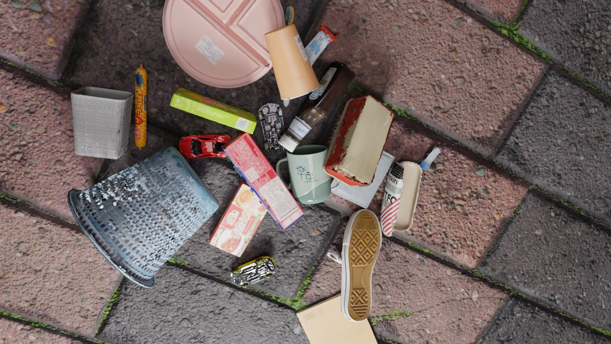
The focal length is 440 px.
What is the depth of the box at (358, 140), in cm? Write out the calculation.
Edge pixels: (374, 97), (344, 182)
Physical span ≈ 17.7 cm
Span in pixels = √((374 - 344)² + (182 - 97)²) = 90 px
Distance = focal length · physical span / span in pixels = 440 · 17.7 / 90 = 86.5 cm
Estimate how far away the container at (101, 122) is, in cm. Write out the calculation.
Edge pixels: (102, 88), (103, 158)
Physical span ≈ 13.0 cm
Span in pixels = √((103 - 102)² + (158 - 88)²) = 70 px
Distance = focal length · physical span / span in pixels = 440 · 13.0 / 70 = 81.7 cm
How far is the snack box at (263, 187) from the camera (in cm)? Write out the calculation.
Edge pixels: (233, 138), (293, 223)
Physical span ≈ 20.7 cm
Span in pixels = √((293 - 233)² + (223 - 138)²) = 104 px
Distance = focal length · physical span / span in pixels = 440 · 20.7 / 104 = 87.6 cm
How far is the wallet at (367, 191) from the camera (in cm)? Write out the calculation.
Edge pixels: (385, 151), (356, 204)
Physical span ≈ 12.9 cm
Span in pixels = √((385 - 356)² + (204 - 151)²) = 60 px
Distance = focal length · physical span / span in pixels = 440 · 12.9 / 60 = 94.6 cm
